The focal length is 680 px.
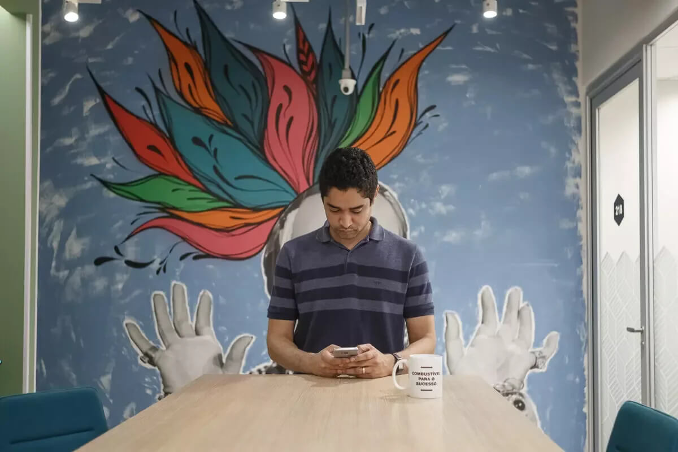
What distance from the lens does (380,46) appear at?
159 inches

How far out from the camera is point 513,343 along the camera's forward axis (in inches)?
157

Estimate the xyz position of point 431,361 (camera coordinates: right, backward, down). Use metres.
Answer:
(0.26, -1.92, 0.38)

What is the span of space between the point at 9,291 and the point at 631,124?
3492 mm

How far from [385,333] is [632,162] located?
1.80 m

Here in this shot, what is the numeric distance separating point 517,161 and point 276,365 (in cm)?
185

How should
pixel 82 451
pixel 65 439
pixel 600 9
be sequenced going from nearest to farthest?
pixel 82 451 → pixel 65 439 → pixel 600 9

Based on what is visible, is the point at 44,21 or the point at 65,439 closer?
the point at 65,439

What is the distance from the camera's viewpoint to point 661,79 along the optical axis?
3.15m

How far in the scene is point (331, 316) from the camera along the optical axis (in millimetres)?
2393

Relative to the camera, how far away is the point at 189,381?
157 inches

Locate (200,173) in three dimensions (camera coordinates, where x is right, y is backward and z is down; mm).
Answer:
(-810, -4008, -310)

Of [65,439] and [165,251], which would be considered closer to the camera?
[65,439]

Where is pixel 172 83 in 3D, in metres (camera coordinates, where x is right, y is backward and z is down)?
(-0.99, -4.04, -0.84)

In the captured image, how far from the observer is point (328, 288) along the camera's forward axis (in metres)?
2.41

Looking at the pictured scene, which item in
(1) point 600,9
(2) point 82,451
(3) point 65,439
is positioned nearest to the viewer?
(2) point 82,451

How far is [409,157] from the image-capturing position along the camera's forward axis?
13.2 feet

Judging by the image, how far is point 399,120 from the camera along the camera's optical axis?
402cm

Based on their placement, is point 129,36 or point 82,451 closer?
point 82,451

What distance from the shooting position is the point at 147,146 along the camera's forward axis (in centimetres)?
402

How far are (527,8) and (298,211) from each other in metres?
1.82

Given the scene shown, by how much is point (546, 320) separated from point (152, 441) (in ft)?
9.77

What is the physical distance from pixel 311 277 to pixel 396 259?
0.31 metres
